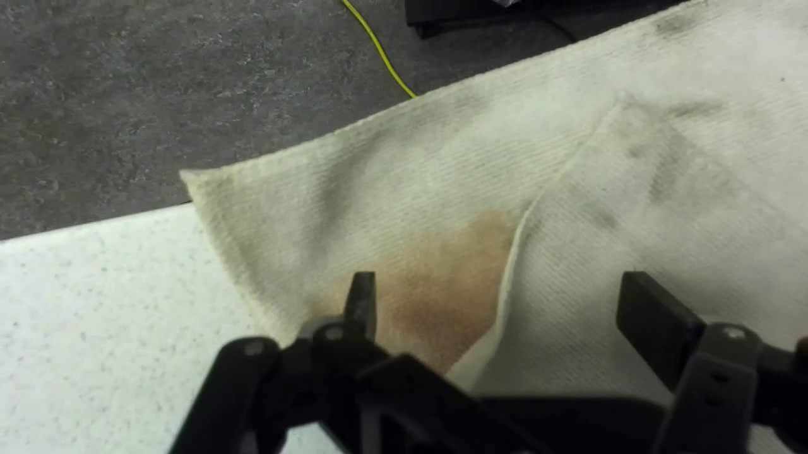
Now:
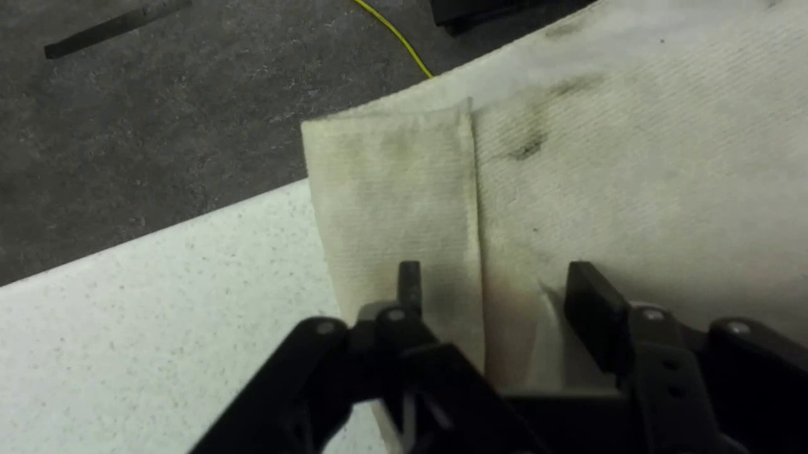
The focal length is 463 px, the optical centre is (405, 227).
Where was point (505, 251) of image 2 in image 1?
[557, 275]
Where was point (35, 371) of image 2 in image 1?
out of view
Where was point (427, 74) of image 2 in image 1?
[391, 72]
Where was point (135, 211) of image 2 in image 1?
[47, 172]
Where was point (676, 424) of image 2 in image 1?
on the gripper
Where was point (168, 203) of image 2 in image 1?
[89, 169]
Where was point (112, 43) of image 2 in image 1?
out of view
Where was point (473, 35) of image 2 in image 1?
[441, 41]
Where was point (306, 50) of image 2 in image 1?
[267, 26]
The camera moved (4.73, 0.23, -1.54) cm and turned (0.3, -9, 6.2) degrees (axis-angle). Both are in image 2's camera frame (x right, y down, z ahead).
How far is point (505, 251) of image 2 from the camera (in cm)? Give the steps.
In image 1: (557, 275)
Lens distortion: small
Without the rotation = (557, 275) rotated by (-0.3, 9, -6.2) degrees = (648, 259)
Shift in x = 648 − 505 = 143 px
Pixels from centre = 648 − 405 = 243 px
Depth = (focal length × move right − pixels from centre × move ahead) / shift = (463 × 4.73 − 243 × (-1.54)) / 143 = (2189.99 − (-374.22)) / 143 = 2564.21 / 143 = 17.9 cm
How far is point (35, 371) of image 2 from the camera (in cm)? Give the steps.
In image 1: out of view, so can't triangulate
Depth by eye ≈ 23.8 cm
